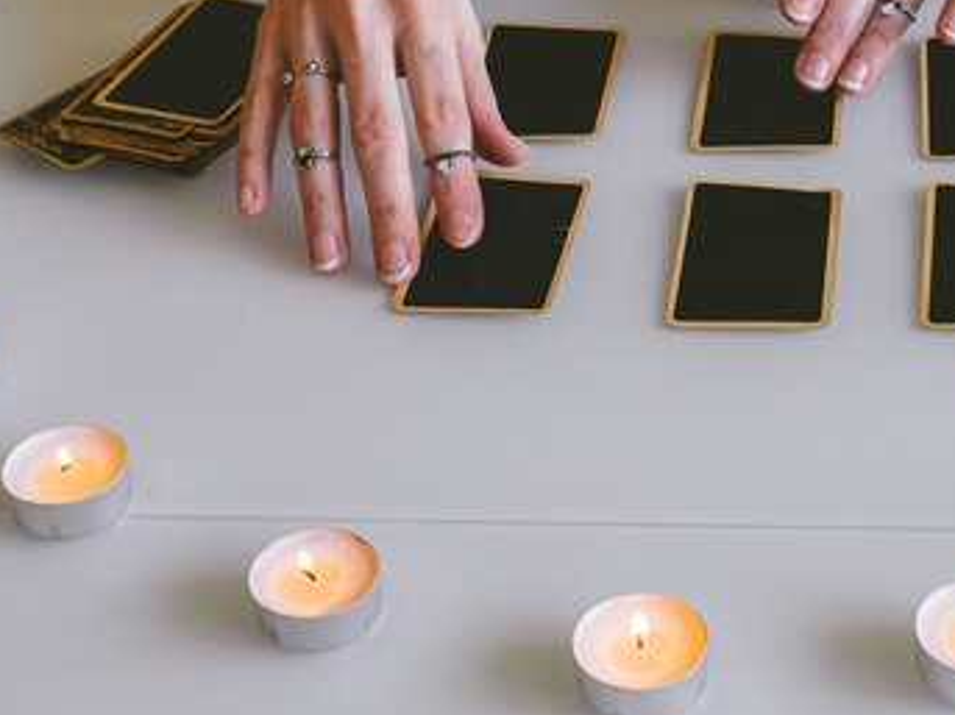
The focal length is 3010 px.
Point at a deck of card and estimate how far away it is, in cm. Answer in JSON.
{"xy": [154, 95], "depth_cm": 109.2}
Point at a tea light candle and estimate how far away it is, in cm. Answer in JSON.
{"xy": [316, 588], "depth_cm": 88.0}
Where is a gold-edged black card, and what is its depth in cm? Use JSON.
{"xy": [499, 251], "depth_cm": 101.4}
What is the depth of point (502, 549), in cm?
89.6
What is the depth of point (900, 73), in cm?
110.2
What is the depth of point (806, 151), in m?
1.063
